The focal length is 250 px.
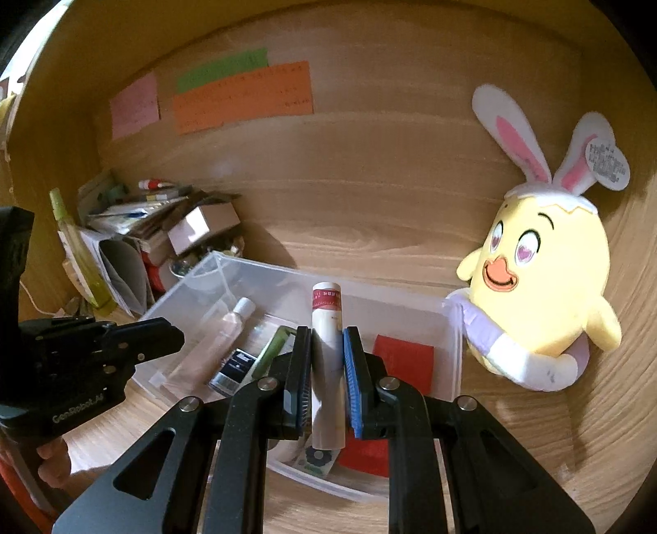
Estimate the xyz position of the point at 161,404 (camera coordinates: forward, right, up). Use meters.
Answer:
(0.194, -0.164, -0.134)

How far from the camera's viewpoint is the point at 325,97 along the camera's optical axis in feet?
0.727

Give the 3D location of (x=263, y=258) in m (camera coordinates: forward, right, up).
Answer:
(0.367, -0.088, 0.022)

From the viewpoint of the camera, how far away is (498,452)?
4.5 cm

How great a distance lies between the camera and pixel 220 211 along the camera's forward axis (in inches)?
11.84

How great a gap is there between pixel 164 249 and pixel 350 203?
0.833 feet

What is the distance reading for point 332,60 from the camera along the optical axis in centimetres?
19.3

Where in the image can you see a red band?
(327, 302)

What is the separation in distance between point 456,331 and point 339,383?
0.113m

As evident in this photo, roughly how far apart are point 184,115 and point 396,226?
323mm

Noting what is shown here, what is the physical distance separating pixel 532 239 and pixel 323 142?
22.6cm

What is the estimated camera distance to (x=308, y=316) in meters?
0.267

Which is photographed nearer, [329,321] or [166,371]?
[329,321]

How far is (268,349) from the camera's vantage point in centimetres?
19.9

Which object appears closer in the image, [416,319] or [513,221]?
[513,221]

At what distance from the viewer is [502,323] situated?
0.156m

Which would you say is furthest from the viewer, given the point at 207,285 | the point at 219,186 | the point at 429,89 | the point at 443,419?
the point at 219,186

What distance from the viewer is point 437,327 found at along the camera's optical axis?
20.8 centimetres
